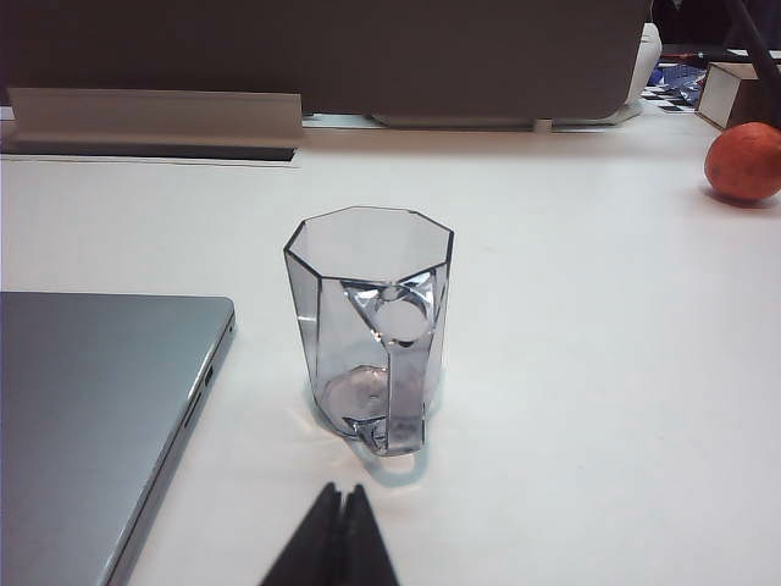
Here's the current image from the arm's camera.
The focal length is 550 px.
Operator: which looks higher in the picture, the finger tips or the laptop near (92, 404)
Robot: The laptop near (92, 404)
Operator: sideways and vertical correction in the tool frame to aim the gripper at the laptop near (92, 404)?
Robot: Left by 5.9 in / down by 4.5 in
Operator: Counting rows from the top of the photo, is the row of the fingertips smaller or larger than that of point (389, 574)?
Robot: Smaller
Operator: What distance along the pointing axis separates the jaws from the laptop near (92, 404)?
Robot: Approx. 5.7 in
